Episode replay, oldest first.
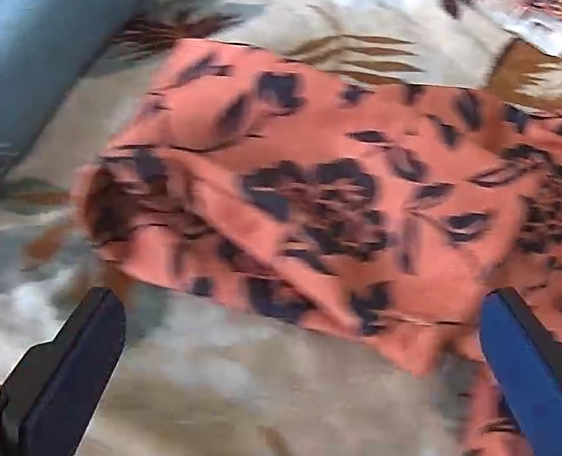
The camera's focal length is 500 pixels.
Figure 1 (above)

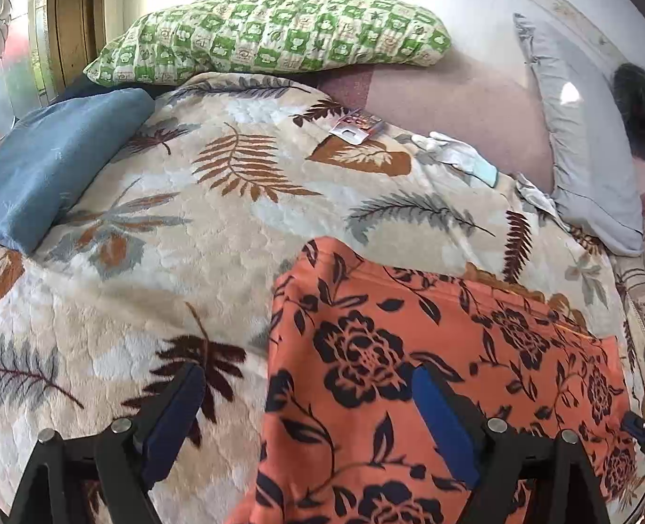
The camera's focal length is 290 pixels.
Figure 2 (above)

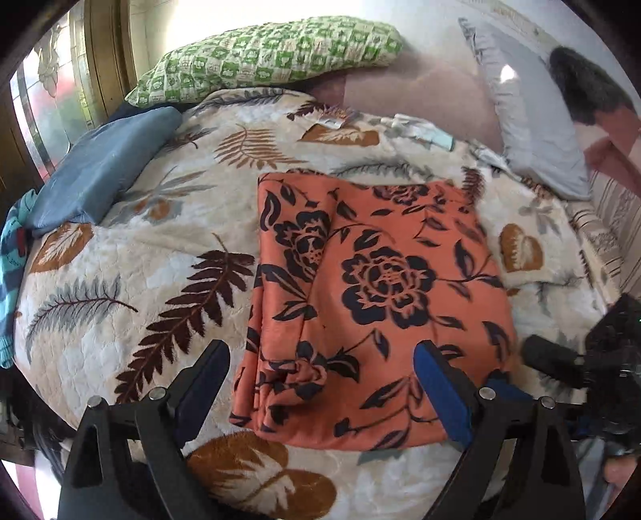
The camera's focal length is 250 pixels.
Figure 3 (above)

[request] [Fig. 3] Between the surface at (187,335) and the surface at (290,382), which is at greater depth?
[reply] the surface at (187,335)
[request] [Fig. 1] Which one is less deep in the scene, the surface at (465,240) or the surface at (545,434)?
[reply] the surface at (545,434)
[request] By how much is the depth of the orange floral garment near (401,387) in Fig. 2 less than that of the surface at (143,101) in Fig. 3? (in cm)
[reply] 17.3 centimetres
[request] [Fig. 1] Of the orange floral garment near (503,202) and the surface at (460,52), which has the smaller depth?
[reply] the orange floral garment near (503,202)
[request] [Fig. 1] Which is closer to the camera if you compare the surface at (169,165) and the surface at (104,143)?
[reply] the surface at (169,165)
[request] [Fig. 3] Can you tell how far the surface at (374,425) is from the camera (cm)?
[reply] roughly 13.0 centimetres
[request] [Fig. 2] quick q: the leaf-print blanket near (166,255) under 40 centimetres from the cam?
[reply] yes
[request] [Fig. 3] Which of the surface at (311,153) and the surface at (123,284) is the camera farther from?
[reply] the surface at (311,153)
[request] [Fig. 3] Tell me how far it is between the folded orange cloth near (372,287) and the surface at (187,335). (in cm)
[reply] roughly 16.1 centimetres
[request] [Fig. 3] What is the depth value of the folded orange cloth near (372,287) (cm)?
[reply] roughly 17.9 centimetres
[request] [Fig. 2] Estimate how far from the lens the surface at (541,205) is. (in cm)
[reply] roughly 45.2 centimetres
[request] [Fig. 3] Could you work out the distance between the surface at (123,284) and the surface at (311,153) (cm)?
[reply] roughly 33.9 centimetres
